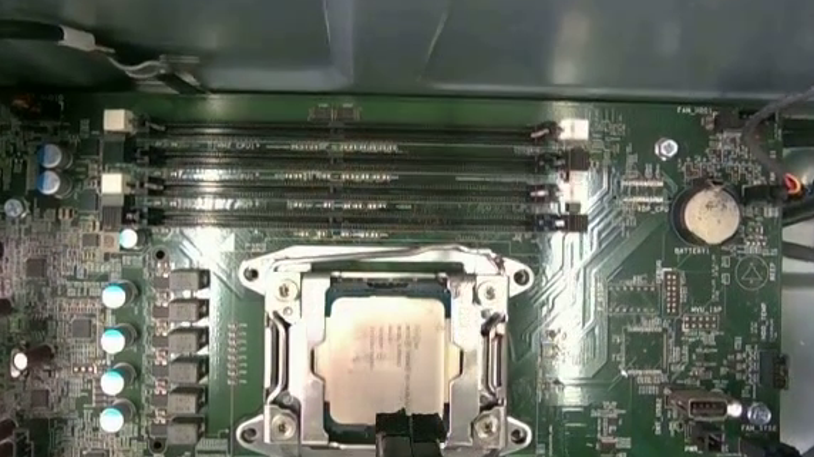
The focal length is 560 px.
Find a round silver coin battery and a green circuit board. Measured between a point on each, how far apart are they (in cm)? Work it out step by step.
Round silver coin battery: at (703, 211), depth ≈ 19.7 cm
Green circuit board: at (602, 301), depth ≈ 20.1 cm
Difference in the image plane ≈ 4.7 cm
Depth difference = 20.1 − 19.7 = 0.4 cm
Distance = √(difference in the image plane² + depth difference²) = √(4.7² + 0.4²) = 4.7 cm
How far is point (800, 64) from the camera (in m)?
0.16
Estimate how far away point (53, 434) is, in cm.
19.5
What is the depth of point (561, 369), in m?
0.20
